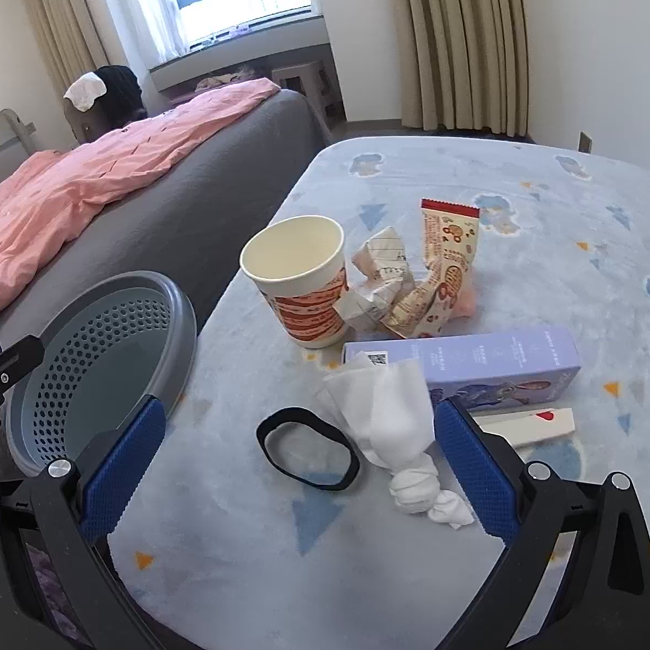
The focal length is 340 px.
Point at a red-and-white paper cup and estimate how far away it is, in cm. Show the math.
Location: (295, 260)
Endpoints: (290, 218), (298, 343)
Size in the image = √((298 − 290)² + (343 − 218)²) = 125 px
True size ≈ 9.4 cm
Depth = focal length × true size ÷ size in the image = 340 × 9.4 ÷ 125 = 25.6 cm
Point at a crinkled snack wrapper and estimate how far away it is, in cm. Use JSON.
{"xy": [420, 315], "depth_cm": 20.9}
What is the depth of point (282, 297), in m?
0.215
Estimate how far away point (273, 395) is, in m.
0.239
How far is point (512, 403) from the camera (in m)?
0.181
